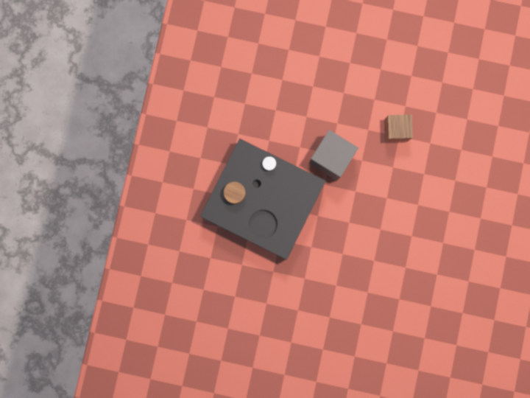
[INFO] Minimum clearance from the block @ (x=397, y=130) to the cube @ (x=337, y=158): 1.7 inches
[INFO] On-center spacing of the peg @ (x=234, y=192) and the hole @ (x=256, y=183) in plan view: 1.2 inches
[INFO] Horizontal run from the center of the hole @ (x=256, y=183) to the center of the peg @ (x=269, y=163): 1.1 inches
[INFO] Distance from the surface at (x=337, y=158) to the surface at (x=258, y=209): 4.7 inches
